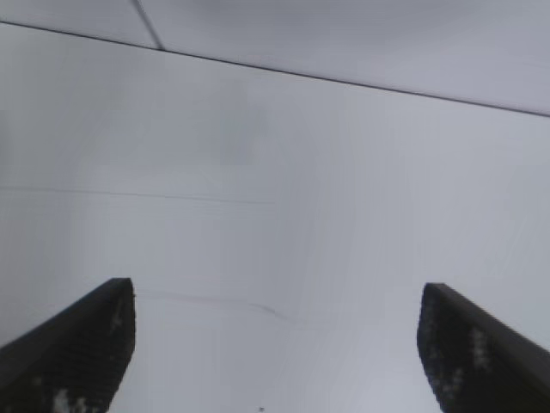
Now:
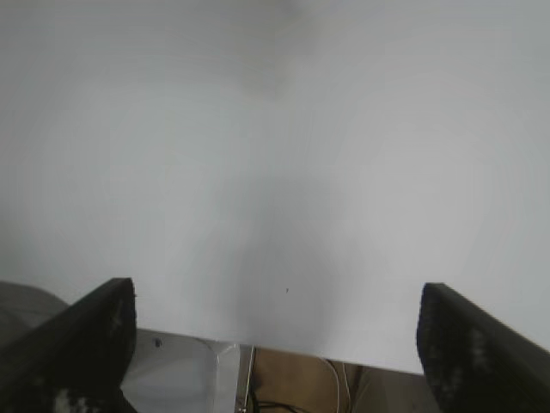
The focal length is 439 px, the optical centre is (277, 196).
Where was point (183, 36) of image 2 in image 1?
out of view
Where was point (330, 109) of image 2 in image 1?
out of view
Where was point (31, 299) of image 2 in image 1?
out of view
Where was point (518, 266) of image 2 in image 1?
out of view
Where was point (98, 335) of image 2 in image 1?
on the gripper
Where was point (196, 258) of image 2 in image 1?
out of view
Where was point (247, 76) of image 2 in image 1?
out of view
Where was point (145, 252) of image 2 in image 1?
out of view
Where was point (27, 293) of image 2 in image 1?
out of view
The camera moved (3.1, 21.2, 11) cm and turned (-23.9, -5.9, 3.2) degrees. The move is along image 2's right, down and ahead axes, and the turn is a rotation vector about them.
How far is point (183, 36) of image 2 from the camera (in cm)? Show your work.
Match in image 1: out of view, so can't triangulate
Estimated depth ≈ 26.8 cm
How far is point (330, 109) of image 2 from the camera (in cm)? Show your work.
Match in image 1: out of view, so can't triangulate
Estimated depth ≈ 27.2 cm
